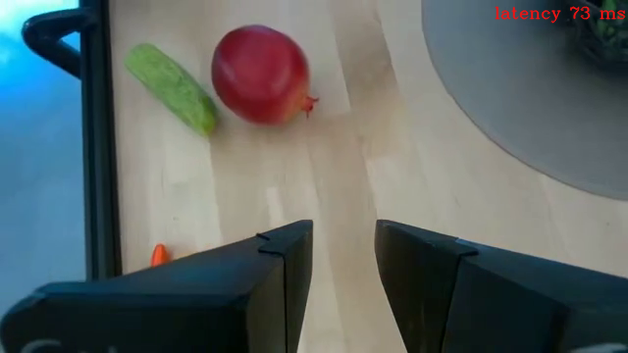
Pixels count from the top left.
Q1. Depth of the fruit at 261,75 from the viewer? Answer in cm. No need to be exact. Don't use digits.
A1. twenty-five centimetres

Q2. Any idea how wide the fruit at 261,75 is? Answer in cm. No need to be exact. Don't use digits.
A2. eight centimetres

